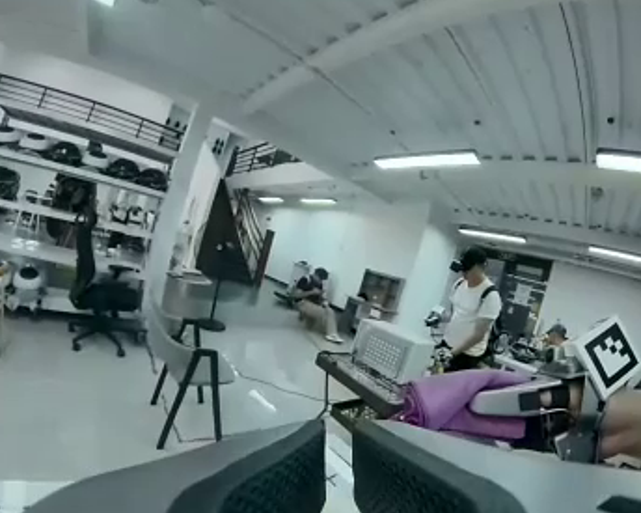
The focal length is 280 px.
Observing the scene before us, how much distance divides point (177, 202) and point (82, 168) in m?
1.092

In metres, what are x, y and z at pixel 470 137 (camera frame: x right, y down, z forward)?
(1.688, -1.398, 2.890)

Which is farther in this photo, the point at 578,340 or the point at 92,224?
the point at 92,224

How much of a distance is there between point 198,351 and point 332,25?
250.5 cm

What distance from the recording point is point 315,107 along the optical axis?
334.7 cm

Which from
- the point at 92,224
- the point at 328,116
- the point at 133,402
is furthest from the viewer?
the point at 328,116

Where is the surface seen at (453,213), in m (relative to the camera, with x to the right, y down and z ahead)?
(2.640, -0.893, 5.277)

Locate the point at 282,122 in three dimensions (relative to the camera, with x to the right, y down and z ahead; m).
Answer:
(-0.571, -1.994, 4.018)

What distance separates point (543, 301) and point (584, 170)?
3.289 metres

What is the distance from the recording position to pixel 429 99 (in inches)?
99.21

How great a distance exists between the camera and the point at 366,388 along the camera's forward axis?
4.656ft

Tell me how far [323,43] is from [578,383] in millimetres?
2830

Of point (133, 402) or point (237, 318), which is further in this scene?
point (237, 318)

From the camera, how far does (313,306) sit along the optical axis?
188.49 inches

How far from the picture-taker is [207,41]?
7.913 ft

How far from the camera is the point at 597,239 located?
3.410 meters

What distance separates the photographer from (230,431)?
1.726 m

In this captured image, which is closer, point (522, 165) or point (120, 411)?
point (120, 411)

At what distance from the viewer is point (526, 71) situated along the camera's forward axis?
1.655 metres

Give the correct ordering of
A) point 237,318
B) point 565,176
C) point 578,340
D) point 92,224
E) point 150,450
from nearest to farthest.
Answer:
point 578,340 → point 150,450 → point 92,224 → point 565,176 → point 237,318

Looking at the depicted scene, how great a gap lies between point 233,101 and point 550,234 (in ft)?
17.664

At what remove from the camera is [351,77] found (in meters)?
2.578

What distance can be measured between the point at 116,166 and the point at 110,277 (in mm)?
1115
